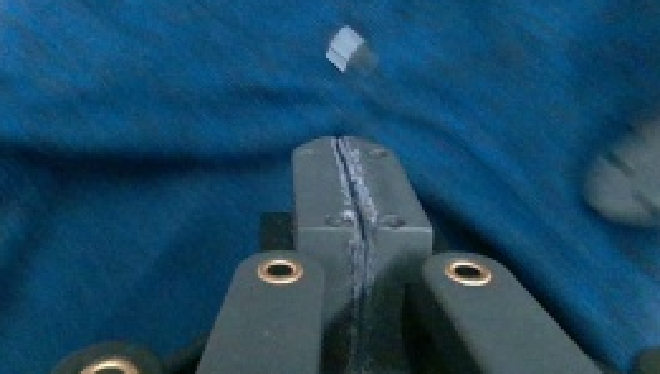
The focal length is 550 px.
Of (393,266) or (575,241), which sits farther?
(575,241)

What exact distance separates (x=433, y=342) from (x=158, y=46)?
11.6 centimetres

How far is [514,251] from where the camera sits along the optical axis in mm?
150

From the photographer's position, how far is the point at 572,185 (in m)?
0.16

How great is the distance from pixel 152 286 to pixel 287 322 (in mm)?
84

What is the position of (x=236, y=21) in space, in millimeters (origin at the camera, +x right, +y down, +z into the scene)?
(-28, -49, 158)

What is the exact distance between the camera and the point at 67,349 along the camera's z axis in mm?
129

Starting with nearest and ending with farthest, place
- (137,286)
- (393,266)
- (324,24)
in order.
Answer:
(393,266), (137,286), (324,24)

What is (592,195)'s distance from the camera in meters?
0.16

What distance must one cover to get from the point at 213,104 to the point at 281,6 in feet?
0.12

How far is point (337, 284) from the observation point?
0.08 meters

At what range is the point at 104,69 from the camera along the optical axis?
5.75 inches

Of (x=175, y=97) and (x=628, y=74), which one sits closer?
(x=175, y=97)

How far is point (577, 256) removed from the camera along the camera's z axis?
158mm

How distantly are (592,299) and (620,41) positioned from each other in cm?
8.4

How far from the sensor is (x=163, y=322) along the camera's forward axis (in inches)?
5.14

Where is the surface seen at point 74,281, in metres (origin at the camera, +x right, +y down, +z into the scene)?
(-0.067, 0.025, 0.141)

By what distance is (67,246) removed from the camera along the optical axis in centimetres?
14.3

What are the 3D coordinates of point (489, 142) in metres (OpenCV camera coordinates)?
(0.046, -0.013, 0.164)

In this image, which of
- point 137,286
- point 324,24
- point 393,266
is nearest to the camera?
point 393,266

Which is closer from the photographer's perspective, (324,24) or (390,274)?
(390,274)

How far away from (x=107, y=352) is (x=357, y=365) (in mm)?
38

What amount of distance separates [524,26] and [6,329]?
170 mm
